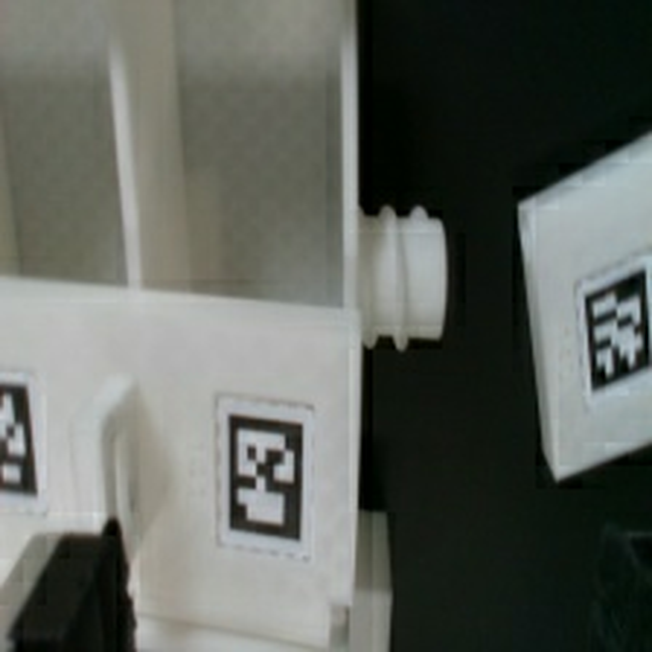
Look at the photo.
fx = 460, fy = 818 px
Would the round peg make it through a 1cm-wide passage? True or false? false
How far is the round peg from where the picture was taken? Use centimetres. 13cm
